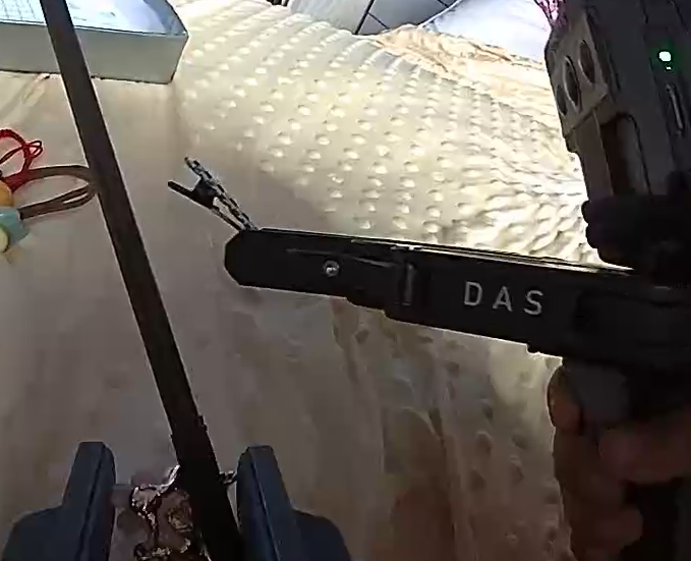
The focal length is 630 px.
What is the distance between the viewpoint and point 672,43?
14.4 centimetres

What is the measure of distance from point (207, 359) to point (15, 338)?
0.067m

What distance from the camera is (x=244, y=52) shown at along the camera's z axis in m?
0.464

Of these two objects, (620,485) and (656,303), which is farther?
(620,485)

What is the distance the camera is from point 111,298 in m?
0.216

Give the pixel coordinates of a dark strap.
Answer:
(118,228)

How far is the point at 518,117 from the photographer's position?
61.0cm

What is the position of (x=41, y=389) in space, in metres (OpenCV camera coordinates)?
(-0.091, 0.033, 0.171)

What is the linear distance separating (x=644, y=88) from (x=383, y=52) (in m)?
0.509

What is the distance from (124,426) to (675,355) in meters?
0.154

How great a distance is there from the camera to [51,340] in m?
0.187

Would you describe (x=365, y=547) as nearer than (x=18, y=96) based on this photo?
Yes

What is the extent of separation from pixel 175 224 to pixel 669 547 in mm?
234

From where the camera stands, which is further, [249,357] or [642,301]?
[249,357]

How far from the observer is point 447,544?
19.4 centimetres

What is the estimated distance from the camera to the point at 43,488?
146mm

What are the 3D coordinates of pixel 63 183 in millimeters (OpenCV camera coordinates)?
(-121, -44, 252)

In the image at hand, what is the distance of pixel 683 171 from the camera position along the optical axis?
0.145m
